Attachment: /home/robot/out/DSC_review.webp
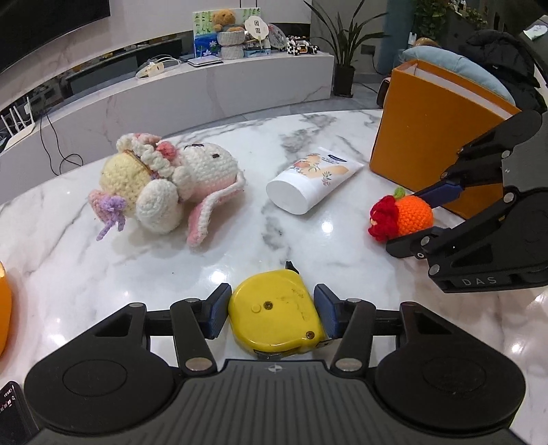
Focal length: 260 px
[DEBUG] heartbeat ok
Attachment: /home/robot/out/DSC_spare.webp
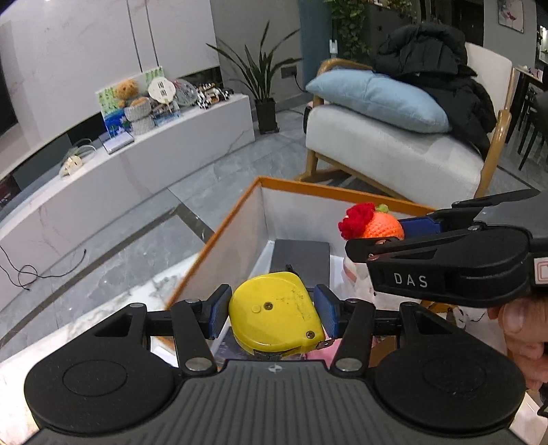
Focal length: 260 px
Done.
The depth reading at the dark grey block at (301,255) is 30.8 centimeters.
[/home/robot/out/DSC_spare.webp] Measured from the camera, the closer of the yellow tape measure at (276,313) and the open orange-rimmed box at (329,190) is the yellow tape measure.
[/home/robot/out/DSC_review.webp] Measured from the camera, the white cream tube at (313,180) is 20.5 centimeters away.
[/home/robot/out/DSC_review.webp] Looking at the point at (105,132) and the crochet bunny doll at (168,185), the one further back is the point at (105,132).
